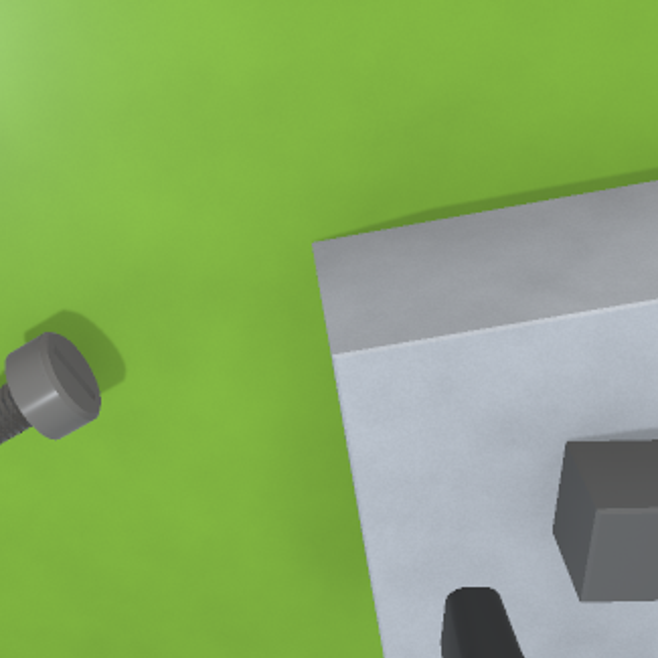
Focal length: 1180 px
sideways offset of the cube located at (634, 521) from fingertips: Right 10.8 cm
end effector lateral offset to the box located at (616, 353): Right 10.7 cm
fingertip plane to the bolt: 18.3 cm
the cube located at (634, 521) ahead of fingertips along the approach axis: 11.9 cm
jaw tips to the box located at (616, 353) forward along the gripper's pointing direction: 14.8 cm
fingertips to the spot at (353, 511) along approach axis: 21.5 cm
